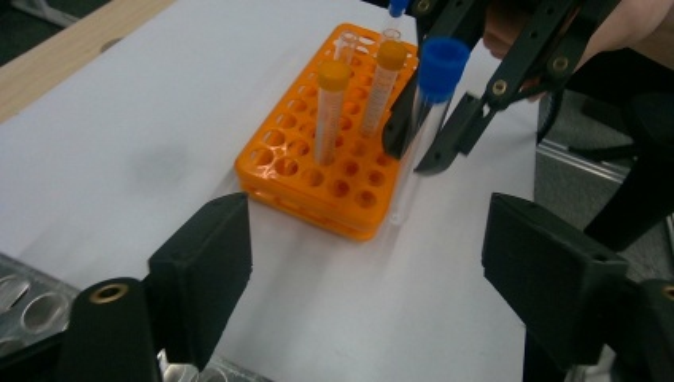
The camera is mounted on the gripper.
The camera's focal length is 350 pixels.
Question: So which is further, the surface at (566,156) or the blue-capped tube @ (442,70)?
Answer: The surface at (566,156).

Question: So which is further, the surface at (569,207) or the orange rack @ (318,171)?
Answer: The surface at (569,207).

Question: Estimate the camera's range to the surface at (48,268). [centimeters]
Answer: Approx. 25.7 cm.

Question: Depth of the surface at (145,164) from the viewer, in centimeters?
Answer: Approx. 31.8 cm.

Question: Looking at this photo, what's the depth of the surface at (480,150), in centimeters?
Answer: Approx. 37.7 cm.

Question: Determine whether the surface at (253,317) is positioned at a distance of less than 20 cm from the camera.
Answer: No.

